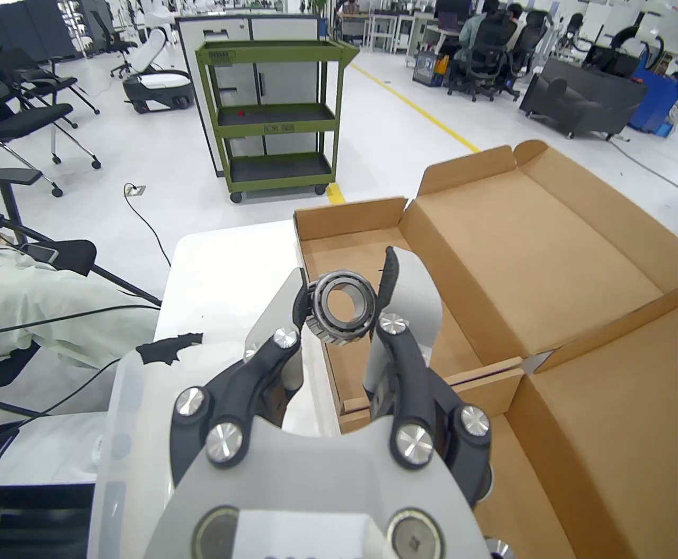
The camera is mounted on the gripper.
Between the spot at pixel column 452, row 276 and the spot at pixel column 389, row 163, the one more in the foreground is the spot at pixel column 452, row 276.
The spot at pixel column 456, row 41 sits 286 cm from the camera.
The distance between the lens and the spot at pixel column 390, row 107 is 264 cm.
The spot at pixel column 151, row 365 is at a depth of 26 cm.
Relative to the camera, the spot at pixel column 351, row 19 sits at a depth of 417 cm.
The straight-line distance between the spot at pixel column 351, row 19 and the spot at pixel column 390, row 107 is 306 cm.
